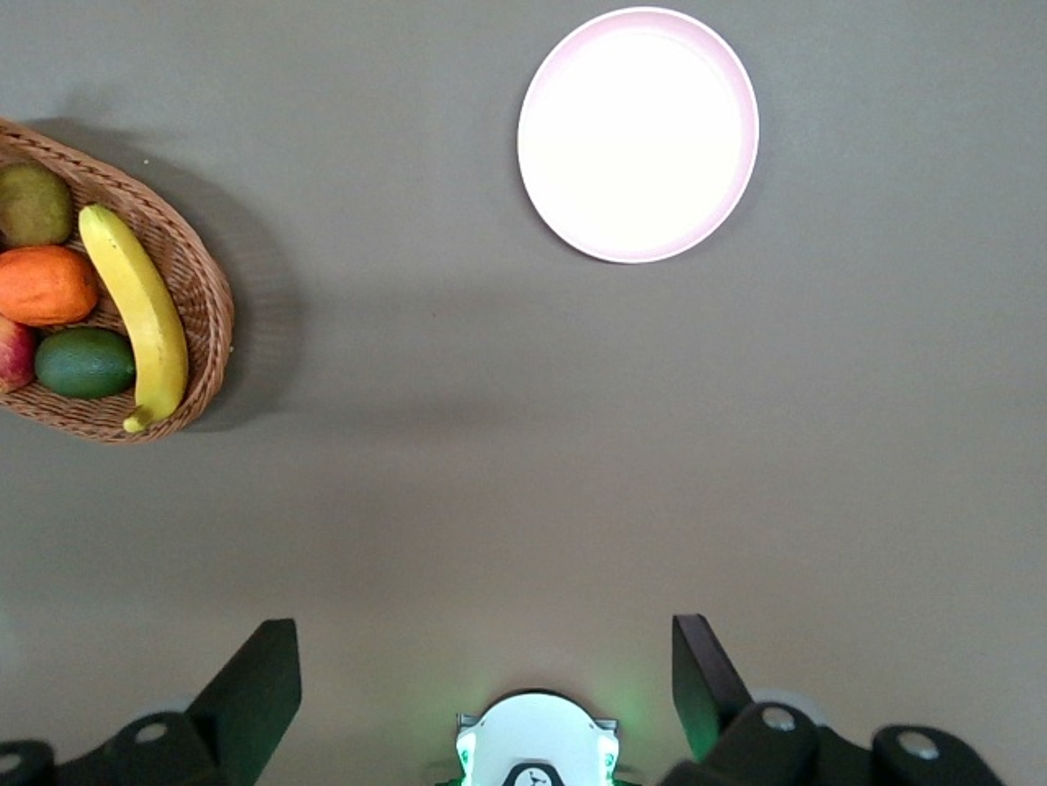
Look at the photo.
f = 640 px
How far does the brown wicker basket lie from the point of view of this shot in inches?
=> 23.4 inches
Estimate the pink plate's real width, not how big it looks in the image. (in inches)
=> 7.7 inches
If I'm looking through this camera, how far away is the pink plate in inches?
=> 20.9 inches
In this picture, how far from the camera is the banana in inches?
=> 21.2 inches
